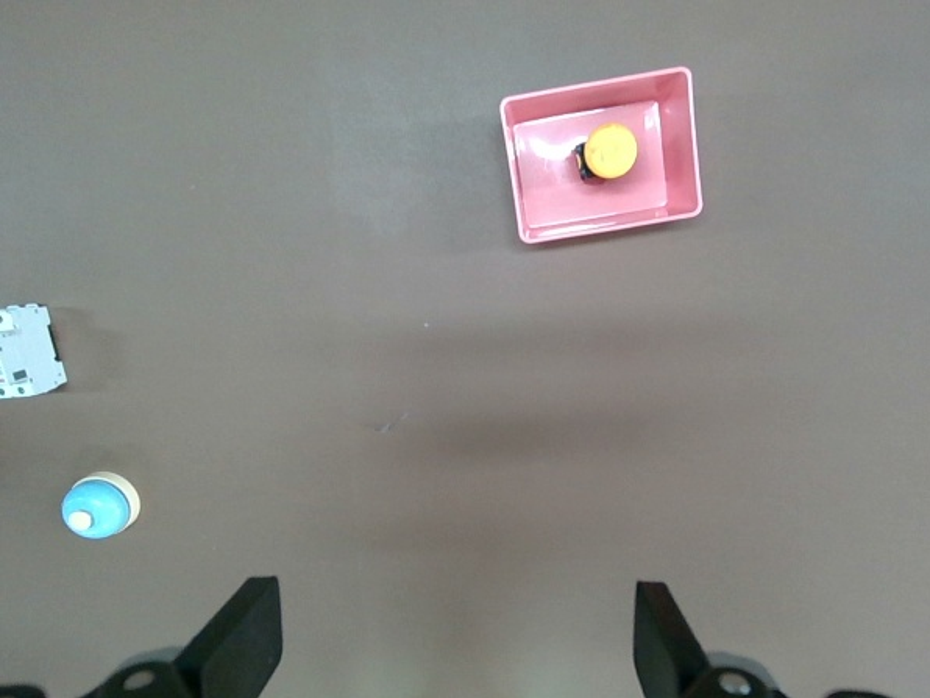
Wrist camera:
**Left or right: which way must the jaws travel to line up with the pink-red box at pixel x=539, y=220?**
Right, no doubt.

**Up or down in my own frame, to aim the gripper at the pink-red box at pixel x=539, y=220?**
You'd move up.

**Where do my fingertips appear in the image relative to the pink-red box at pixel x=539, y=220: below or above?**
The fingertips appear below the pink-red box at pixel x=539, y=220 in the image.

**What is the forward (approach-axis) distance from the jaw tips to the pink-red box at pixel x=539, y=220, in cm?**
Estimated 39.5 centimeters.

